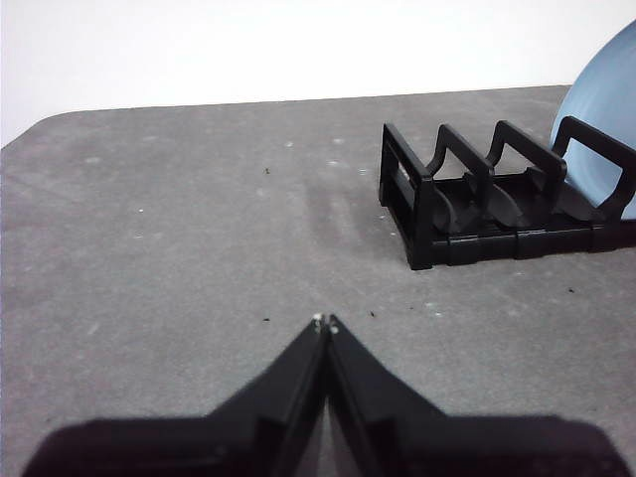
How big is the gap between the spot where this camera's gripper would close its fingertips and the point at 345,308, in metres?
0.185

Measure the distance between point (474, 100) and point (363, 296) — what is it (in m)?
0.532

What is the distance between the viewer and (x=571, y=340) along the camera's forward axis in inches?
11.31

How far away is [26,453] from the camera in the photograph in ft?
0.747

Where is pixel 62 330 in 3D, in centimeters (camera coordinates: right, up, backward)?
(-17.5, -6.1, -30.2)

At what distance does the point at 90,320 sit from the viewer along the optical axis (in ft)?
1.012

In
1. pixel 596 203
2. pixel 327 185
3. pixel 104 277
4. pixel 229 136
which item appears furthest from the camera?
pixel 229 136

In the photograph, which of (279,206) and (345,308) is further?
(279,206)

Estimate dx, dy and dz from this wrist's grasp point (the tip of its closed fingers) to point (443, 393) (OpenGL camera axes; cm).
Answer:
(6.7, -6.0, -12.3)

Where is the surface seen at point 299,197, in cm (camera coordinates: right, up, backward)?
(-2.7, 4.3, -46.1)

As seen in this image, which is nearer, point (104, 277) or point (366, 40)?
point (104, 277)

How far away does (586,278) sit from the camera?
34.0 cm

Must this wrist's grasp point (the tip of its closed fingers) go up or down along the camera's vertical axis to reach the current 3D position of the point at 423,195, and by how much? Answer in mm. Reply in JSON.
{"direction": "up", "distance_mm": 58}

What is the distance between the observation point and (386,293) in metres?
0.329

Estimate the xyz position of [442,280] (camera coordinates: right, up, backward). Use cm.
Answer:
(8.8, -3.2, -34.1)

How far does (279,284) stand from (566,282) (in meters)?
0.214

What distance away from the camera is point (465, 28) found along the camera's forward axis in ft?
2.438

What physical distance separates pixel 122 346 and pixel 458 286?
0.234m

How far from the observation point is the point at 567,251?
369 mm

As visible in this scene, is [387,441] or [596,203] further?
[596,203]

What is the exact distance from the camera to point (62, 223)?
1.380 feet

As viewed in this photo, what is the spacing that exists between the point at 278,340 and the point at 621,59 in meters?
0.415

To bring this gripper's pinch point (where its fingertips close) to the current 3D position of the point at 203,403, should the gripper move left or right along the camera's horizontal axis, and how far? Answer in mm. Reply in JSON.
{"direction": "left", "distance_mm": 68}

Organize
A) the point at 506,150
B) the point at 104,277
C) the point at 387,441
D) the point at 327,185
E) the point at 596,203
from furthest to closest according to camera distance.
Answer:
the point at 506,150
the point at 327,185
the point at 596,203
the point at 104,277
the point at 387,441

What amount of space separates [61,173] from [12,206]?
0.079 m

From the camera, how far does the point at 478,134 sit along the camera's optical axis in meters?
0.608

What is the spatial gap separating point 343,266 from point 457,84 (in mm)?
574
